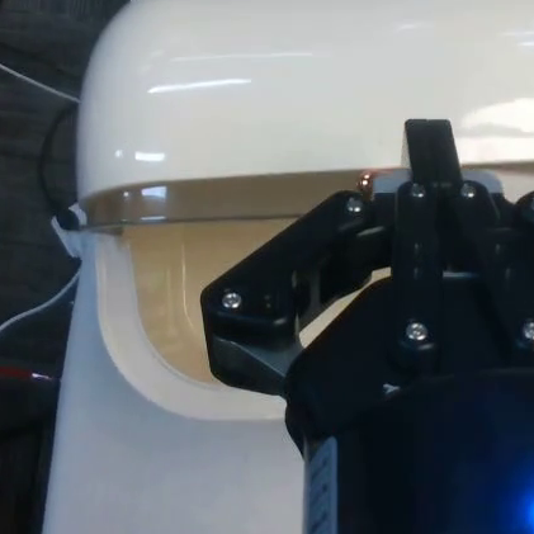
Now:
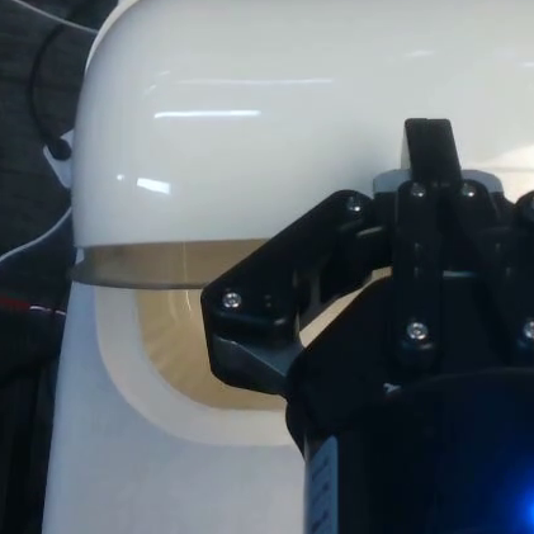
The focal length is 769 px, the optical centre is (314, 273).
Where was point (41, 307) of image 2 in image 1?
[43, 375]
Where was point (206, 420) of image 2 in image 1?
[200, 396]
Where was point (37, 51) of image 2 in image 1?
[48, 129]
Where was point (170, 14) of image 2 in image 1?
[166, 6]
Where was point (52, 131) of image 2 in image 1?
[61, 203]
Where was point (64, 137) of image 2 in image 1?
[72, 206]
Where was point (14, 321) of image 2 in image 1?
[18, 389]
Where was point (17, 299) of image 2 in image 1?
[21, 367]
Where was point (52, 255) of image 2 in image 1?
[57, 322]
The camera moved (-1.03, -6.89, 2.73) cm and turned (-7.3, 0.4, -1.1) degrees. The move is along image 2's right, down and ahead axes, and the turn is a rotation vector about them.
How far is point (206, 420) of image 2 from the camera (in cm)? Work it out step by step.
In image 1: (200, 396)
Lens distortion: small
With the camera's turn undone = (200, 396) rotated by (7.3, -0.4, 1.1) degrees = (195, 295)
Disparity in y = 295 - 420 = -125 px
Pixels from centre = 295 - 273 = 22 px
Depth = (focal length × move down - pixels from centre × move ahead) / disparity = (769 × (-6.89) - 22 × 2.73) / (-125) = (-5298.41 - 60.06) / (-125) = -5358.47 / (-125) = 42.9 cm
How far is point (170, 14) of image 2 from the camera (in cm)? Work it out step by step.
In image 1: (166, 6)
Lens distortion: small
With the camera's turn undone = (166, 6) rotated by (7.3, -0.4, 1.1) degrees = (158, -113)
Disparity in y = -113 - 14 = -127 px
Pixels from centre = -113 - 273 = -386 px
Depth = (focal length × move down - pixels from centre × move ahead) / disparity = (769 × (-6.89) - (-386) × 2.73) / (-127) = (-5298.41 - (-1053.78)) / (-127) = -4244.63 / (-127) = 33.4 cm
